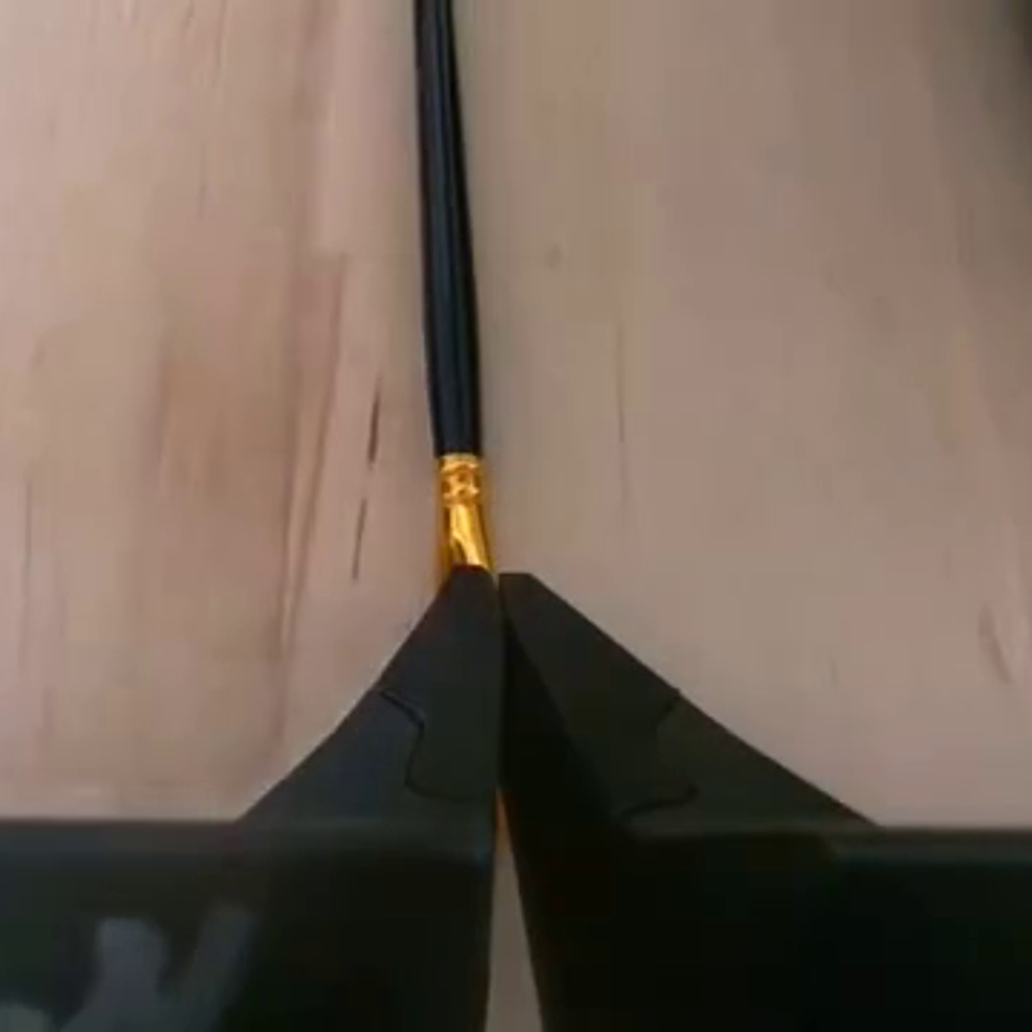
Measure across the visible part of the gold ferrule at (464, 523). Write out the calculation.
True span ~ 1.3 cm
Edge pixels: (458, 453), (468, 565)
Span in the image = sqrt((468 - 458)**2 + (565 - 453)**2) = 112 px
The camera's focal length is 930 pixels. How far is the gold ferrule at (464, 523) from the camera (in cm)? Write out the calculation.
Depth = focal length * true span / span in the image = 930 * 1.3 / 112 = 10.8 cm
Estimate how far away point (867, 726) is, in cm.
10.4
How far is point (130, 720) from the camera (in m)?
0.104
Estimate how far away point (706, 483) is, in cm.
11.3
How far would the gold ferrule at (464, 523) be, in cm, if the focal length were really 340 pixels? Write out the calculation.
Depth = focal length * true span / span in the image = 340 * 1.3 / 112 = 3.9 cm
